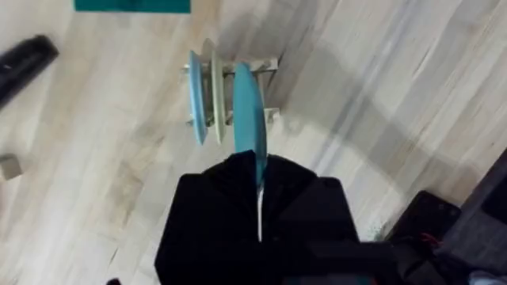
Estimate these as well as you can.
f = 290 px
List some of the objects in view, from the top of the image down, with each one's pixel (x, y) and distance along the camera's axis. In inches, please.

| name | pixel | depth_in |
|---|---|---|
| black plastic object | [19, 66] | 15.2 |
| light green plate | [217, 74] | 11.7 |
| light blue plate | [195, 75] | 11.9 |
| small wooden block | [10, 168] | 17.5 |
| black plastic object | [427, 215] | 17.1 |

